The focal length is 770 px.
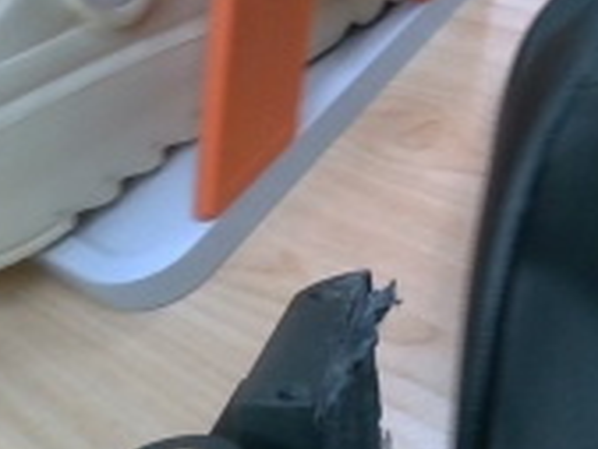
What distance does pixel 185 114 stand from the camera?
0.780ft

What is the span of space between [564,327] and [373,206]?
0.224 feet

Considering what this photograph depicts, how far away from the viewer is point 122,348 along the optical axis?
21.9 cm

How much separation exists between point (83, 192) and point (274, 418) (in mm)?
168

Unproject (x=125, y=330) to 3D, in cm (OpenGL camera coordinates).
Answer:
(-4.6, -2.9, -22.2)

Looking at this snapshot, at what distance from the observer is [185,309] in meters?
0.22

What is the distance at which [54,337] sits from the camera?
229 millimetres

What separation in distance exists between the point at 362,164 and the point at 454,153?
28 mm

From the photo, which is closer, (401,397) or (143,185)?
(401,397)

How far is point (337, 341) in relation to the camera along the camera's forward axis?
0.278 feet

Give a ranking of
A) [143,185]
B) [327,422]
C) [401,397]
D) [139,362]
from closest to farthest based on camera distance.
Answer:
[327,422] → [401,397] → [139,362] → [143,185]

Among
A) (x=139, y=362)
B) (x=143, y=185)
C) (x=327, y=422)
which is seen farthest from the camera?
(x=143, y=185)

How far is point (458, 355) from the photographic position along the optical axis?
183 mm

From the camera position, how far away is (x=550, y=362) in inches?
6.93

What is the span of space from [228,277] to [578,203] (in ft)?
0.33

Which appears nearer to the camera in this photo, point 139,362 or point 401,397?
point 401,397

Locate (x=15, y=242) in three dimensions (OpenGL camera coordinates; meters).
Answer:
(-0.073, -0.006, -0.225)

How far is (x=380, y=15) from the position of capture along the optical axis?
26.6cm

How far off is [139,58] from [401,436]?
0.12 meters

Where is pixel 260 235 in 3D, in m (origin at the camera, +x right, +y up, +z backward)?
(-0.010, -0.003, -0.231)

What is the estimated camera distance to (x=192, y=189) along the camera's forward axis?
23.3 cm

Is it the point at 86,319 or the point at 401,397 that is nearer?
the point at 401,397

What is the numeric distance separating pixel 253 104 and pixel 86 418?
9.2cm
